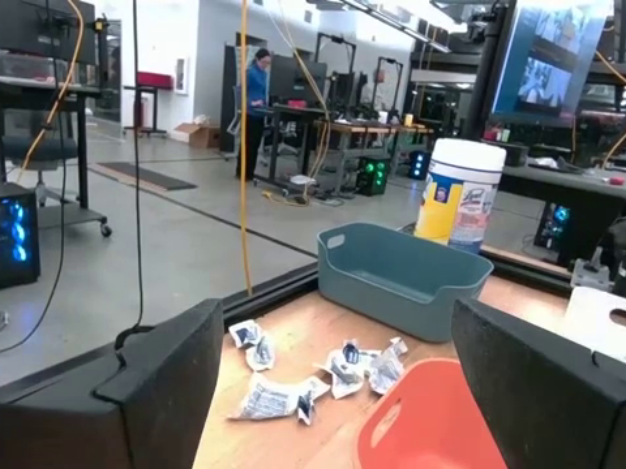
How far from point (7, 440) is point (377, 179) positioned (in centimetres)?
481.3

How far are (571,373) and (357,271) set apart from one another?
566 millimetres

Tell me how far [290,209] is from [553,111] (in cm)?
275.9

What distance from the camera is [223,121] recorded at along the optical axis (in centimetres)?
537.4

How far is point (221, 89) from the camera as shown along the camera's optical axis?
5439 mm

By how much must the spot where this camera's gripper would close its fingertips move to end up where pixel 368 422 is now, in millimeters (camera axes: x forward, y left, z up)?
(149, -28, -95)

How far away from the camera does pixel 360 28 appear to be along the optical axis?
5.109 metres

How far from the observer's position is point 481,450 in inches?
11.65

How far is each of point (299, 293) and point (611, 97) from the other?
4.338m

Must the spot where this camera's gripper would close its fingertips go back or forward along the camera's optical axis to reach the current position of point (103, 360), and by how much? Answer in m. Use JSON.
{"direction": "back", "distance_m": 0.040}

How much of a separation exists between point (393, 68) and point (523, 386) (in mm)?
5370

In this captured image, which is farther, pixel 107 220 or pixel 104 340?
pixel 107 220

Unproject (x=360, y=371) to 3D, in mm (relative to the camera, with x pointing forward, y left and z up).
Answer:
(402, -45, -131)

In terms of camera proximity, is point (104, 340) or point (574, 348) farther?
point (104, 340)

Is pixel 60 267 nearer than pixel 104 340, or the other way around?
pixel 104 340

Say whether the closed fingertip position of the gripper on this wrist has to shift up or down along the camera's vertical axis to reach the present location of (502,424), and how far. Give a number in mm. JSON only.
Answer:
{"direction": "down", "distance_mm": 18}

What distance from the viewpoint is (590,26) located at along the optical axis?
1.230 metres

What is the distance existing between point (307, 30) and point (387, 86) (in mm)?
1222

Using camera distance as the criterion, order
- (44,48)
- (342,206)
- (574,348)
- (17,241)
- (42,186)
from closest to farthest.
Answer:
(574,348)
(17,241)
(44,48)
(42,186)
(342,206)

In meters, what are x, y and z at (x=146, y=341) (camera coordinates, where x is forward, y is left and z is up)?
(0.077, 0.031, -0.020)

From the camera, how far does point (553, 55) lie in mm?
1108

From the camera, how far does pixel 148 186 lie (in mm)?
3810

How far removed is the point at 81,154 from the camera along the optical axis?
2649 millimetres

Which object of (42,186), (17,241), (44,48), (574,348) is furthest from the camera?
(42,186)

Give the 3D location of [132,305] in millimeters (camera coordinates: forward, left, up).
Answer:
(2002, 876, -344)

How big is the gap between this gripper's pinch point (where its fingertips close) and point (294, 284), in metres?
0.426

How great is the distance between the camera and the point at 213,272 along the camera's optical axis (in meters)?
2.421
